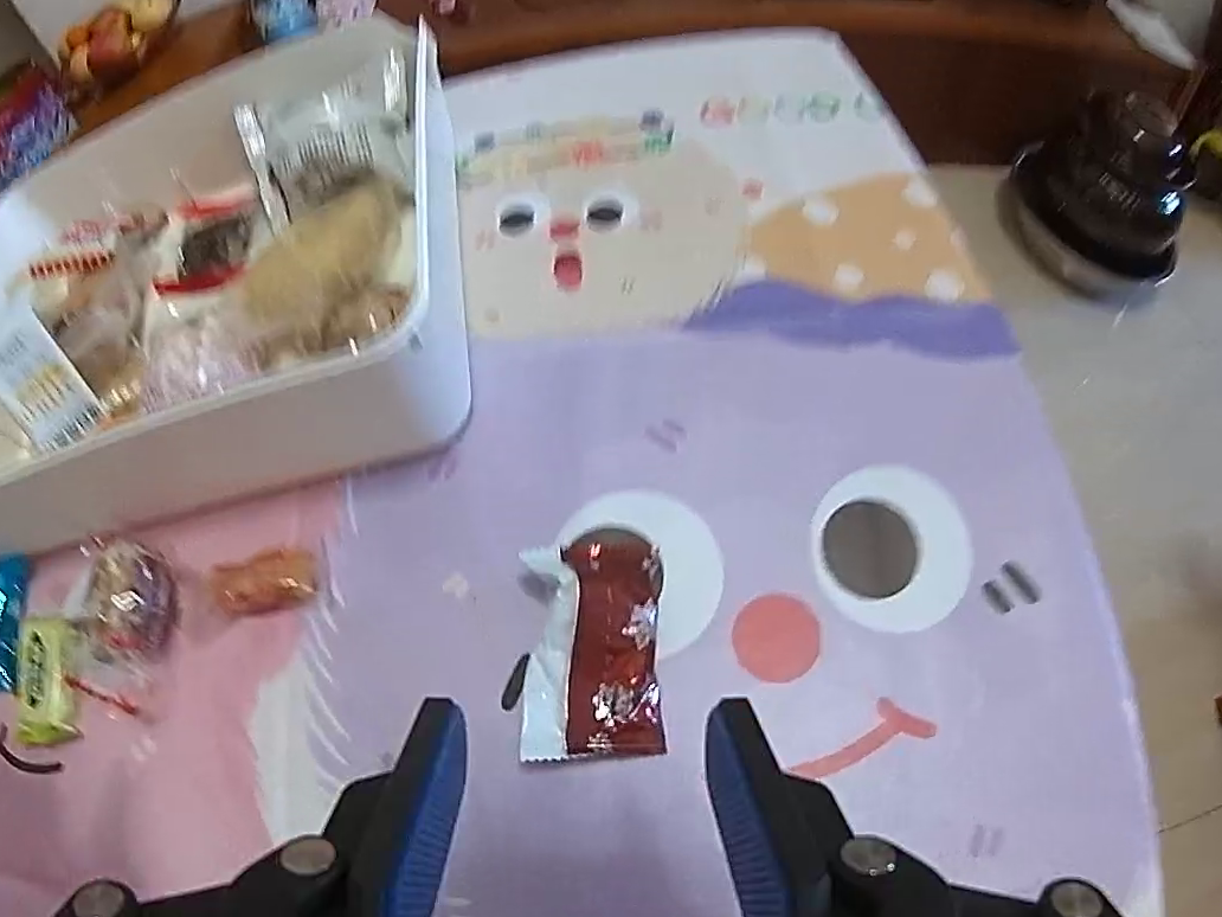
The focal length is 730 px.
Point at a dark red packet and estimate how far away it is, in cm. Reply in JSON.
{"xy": [611, 673], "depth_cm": 24.1}
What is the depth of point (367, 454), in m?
0.28
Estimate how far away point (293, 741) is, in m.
0.26
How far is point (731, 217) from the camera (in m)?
0.32
